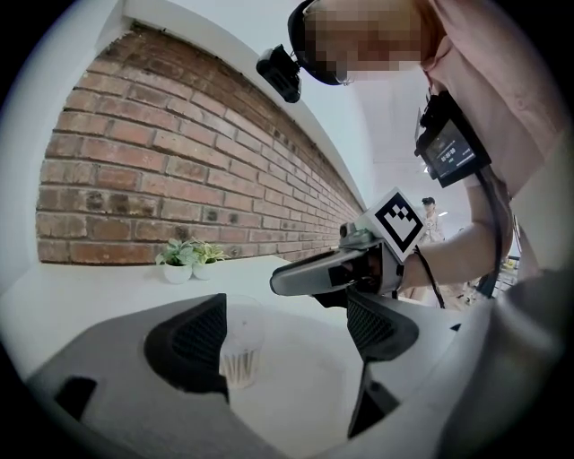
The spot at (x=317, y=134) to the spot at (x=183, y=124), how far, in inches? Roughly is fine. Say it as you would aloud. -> Twenty-five inches.
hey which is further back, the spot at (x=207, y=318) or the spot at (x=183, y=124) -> The spot at (x=183, y=124).
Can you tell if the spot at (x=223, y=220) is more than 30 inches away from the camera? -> No.
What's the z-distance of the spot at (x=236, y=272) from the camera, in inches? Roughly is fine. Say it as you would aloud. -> Fourteen inches.
